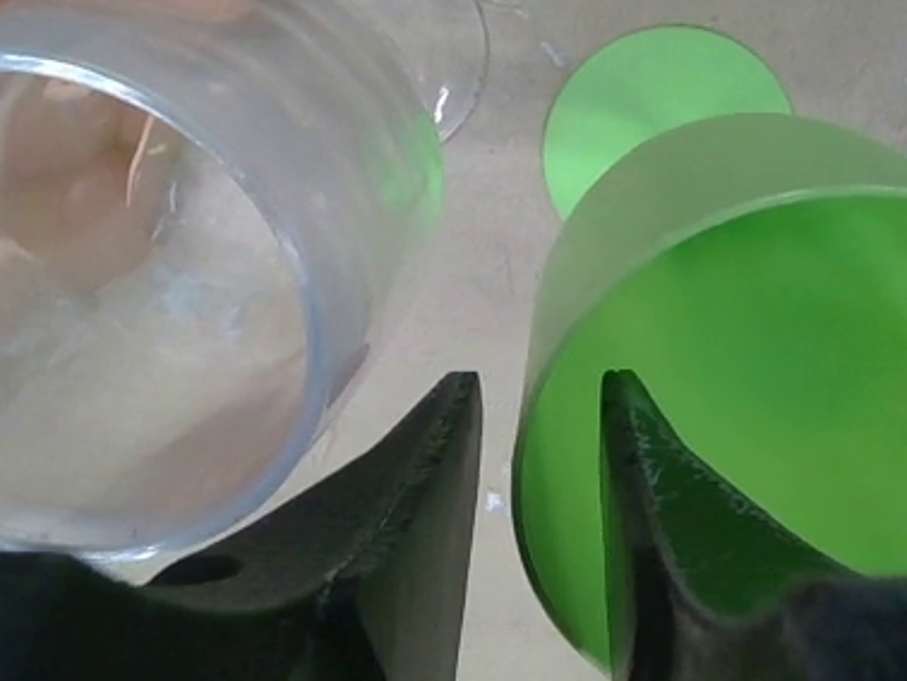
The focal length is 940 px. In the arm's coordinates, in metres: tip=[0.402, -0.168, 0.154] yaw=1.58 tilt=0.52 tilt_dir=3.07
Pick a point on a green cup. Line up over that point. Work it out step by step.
Green cup: at (860, 344)
Going straight down, the gripper lands at: (540, 390)
Offset right in the image ≈ 0.062 m
Offset up in the image ≈ -0.008 m (measured in the arm's xy plane; from this camera angle, the point appears above the landing spot)
Image right, in the arm's axes = (cos(yaw), sin(yaw)) = (cos(1.58), sin(1.58)) = (-0.009, 1.000)
Image up, in the arm's axes = (-sin(yaw), cos(yaw)) = (-1.000, -0.009)
Move = offset right × image right + offset up × image up = 0.062 × (-0.009, 1.000) + (-0.008) × (-1.000, -0.009) = (0.007, 0.062) m
Goal = tip + move = (0.402, -0.168) + (0.007, 0.062) = (0.409, -0.106) m
Length of the move = √(0.007² + 0.062²) = 0.062 m
Lined up before the move (within 0.02 m)? 0.062 ≥ 0.02, so no
